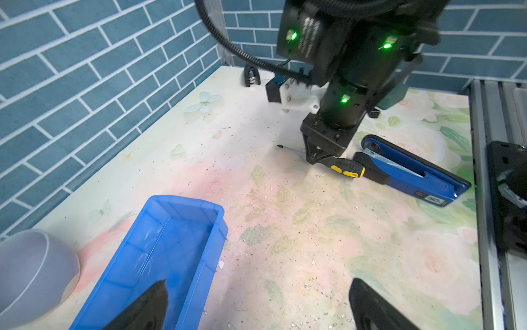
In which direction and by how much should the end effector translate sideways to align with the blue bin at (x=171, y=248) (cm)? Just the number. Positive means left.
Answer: +14.1
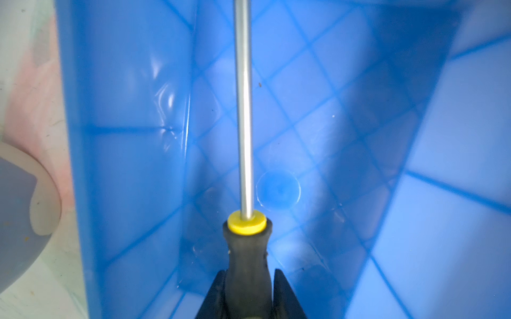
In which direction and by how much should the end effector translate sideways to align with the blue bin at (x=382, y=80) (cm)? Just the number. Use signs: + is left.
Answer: -6.5
